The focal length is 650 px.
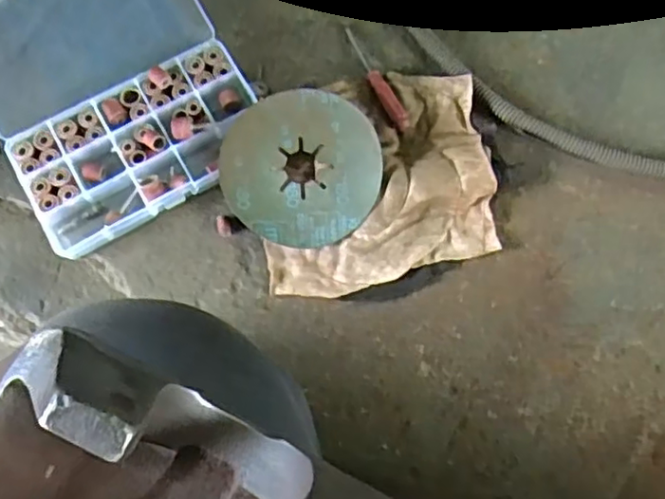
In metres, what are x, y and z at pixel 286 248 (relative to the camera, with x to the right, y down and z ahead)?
(-0.032, -0.001, 0.448)

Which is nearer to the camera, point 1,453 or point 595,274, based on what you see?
point 1,453

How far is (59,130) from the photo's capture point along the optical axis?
46.1 cm

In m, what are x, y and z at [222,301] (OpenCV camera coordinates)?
(-0.076, 0.036, 0.445)

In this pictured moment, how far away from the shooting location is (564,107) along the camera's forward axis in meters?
0.486

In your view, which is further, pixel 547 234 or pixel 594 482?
pixel 547 234

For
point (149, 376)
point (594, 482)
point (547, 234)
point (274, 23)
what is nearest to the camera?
point (149, 376)

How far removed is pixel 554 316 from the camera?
1.451 ft

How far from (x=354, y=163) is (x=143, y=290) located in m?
0.170

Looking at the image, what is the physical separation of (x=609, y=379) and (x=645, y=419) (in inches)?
1.31

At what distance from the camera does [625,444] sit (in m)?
0.422

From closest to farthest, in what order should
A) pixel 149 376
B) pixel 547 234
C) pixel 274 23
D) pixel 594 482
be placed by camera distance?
pixel 149 376 < pixel 594 482 < pixel 547 234 < pixel 274 23

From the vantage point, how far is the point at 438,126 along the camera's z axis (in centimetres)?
47.2

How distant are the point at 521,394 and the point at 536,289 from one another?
72mm

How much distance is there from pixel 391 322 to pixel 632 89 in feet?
0.843

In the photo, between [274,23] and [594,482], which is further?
[274,23]

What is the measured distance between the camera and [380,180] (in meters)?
0.443

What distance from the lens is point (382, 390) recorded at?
430mm

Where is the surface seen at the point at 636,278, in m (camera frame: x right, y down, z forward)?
(0.212, 0.020, 0.452)

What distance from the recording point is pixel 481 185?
0.447 meters

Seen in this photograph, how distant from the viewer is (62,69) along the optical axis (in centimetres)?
47.1

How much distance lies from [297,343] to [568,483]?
19.7cm

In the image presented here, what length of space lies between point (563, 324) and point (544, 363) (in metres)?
0.030
